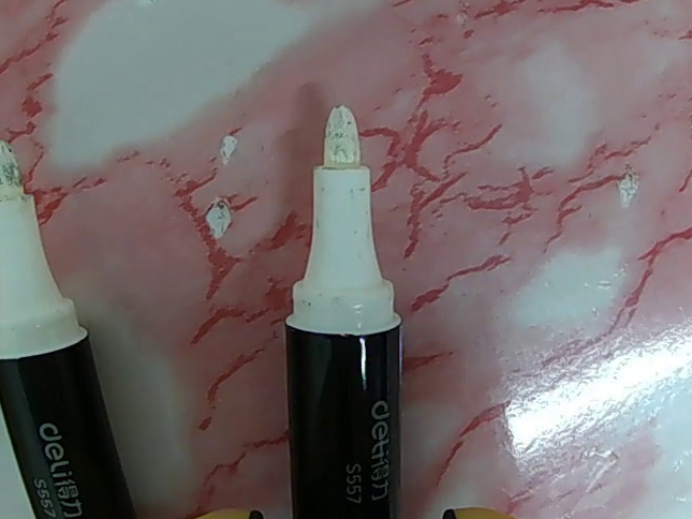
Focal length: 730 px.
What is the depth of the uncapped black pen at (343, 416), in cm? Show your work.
Real size: about 1.4 cm
Edges: (289, 419), (399, 414)
Size in the image = sqrt((399 - 289)^2 + (419 - 414)^2) = 110 px
Depth = focal length * real size / size in the image = 730 * 1.4 / 110 = 9.3 cm
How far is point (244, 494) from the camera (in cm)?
10.0
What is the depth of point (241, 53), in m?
0.096
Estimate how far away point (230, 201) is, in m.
0.097
